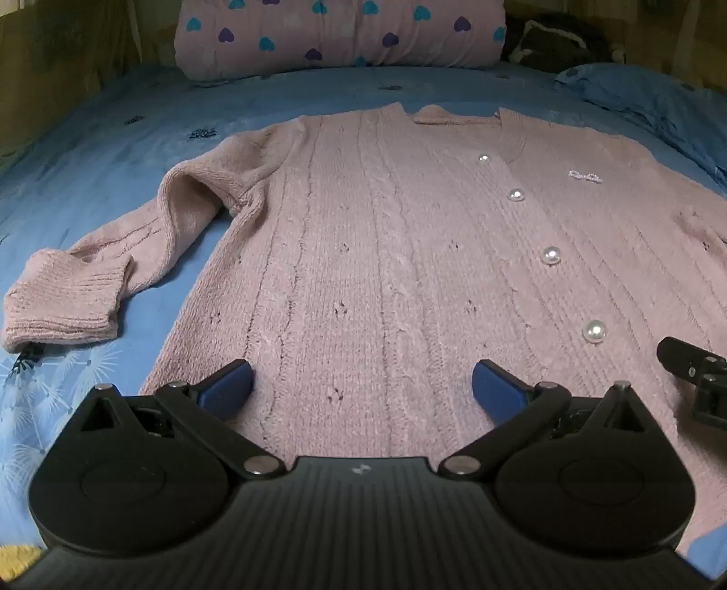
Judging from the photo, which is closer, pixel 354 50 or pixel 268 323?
pixel 268 323

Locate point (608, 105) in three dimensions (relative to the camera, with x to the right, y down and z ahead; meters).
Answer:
(0.542, -0.410, 0.523)

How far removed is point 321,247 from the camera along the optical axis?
21.3cm

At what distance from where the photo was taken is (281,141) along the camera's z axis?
33.2cm

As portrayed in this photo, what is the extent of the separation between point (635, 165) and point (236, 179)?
0.434 metres

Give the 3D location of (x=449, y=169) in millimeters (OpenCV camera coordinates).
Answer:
(77, -107, 280)

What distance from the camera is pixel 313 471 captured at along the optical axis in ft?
0.202

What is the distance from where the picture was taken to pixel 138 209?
0.866ft

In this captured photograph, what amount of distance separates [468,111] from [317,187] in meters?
0.302

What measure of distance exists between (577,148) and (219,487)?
0.442 meters

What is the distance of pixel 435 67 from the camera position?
69.1cm

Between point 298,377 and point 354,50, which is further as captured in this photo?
point 354,50

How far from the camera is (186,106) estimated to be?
599mm

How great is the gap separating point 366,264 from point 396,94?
1.411ft

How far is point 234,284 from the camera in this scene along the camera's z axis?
0.193 meters

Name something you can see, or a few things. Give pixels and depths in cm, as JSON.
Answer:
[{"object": "blue bed sheet", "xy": [113, 150], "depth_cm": 46.0}, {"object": "pink knitted cardigan", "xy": [386, 253], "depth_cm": 20.7}]

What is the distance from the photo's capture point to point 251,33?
63.0 centimetres

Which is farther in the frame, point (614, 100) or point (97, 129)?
point (97, 129)
